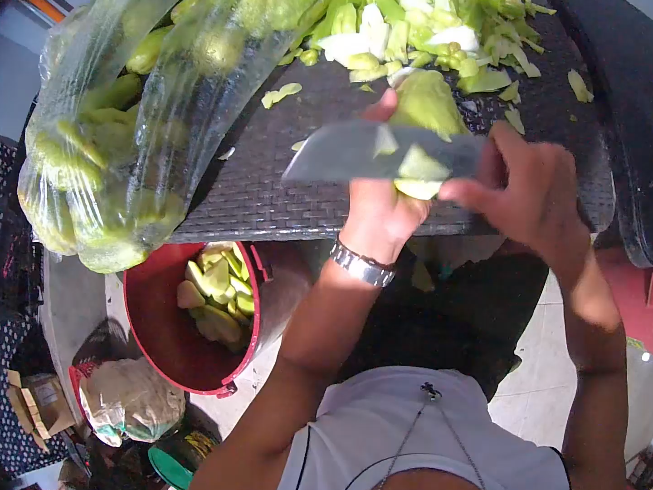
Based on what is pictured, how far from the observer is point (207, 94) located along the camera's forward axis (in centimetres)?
27.1

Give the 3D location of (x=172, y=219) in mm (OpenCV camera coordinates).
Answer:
(-196, -31, 314)

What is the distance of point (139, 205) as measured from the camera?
250 mm

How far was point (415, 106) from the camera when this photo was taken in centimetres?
19.9

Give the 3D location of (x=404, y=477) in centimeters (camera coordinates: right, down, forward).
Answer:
(5.0, 17.4, 14.9)

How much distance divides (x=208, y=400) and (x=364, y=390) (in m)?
1.083

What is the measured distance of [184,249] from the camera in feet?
2.811

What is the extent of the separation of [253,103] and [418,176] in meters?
0.299

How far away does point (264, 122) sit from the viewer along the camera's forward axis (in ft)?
1.171

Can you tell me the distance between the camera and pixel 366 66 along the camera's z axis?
312 mm

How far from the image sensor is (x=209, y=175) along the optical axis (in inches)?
14.65

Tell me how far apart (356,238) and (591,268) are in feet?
0.802

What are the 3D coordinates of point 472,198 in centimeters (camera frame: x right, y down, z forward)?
(11.0, -3.6, 19.1)

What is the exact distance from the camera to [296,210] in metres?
0.338

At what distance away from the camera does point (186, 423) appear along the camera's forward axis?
1.083 metres

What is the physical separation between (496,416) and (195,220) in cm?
129.6
